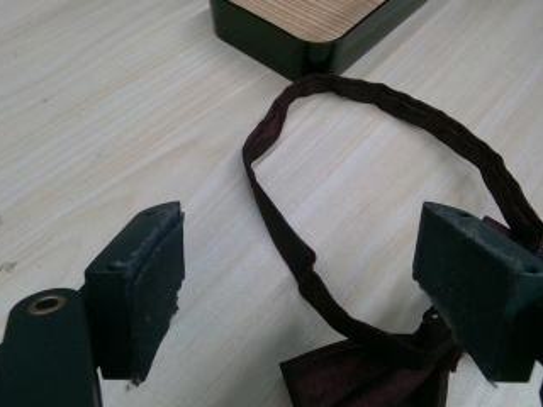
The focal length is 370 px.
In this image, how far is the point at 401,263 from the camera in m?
0.16

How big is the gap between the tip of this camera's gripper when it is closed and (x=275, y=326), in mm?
56

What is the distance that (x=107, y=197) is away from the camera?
0.18 metres

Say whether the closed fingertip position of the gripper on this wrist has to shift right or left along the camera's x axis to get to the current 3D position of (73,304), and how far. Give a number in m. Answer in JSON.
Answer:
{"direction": "left", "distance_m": 0.045}

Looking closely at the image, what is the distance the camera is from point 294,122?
0.20 metres

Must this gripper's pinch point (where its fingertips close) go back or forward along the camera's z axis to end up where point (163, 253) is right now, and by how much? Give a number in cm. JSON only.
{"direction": "back", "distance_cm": 3.0}

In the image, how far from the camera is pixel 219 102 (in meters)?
0.21

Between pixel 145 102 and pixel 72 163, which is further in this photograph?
pixel 145 102

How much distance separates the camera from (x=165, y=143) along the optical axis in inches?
7.74

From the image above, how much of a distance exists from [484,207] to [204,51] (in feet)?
0.61

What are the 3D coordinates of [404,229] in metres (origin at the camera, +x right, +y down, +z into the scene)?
(0.062, 0.012, 0.172)

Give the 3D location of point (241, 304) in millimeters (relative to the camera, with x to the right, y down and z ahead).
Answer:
(-12, 42, 154)

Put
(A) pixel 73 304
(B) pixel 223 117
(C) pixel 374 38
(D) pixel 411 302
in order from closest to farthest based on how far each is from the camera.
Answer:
(A) pixel 73 304 → (D) pixel 411 302 → (B) pixel 223 117 → (C) pixel 374 38

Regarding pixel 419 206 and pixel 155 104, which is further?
pixel 155 104

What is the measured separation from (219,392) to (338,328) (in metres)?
0.05

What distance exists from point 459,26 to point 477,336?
245mm

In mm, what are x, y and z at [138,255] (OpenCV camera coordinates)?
(-27, 10, 74)

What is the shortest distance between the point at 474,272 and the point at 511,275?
0.034ft

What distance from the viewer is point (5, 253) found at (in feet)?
0.54

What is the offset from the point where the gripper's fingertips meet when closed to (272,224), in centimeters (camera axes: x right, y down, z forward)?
(-0.8, 0.2, 5.6)

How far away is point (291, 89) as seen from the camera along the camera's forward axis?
0.20 meters

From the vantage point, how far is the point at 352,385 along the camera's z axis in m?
0.13

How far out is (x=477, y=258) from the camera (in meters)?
0.08

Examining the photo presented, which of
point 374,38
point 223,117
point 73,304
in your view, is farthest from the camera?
point 374,38

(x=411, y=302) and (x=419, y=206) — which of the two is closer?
(x=411, y=302)

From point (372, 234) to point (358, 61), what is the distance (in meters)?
0.12

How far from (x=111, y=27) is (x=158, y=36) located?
3.5 centimetres
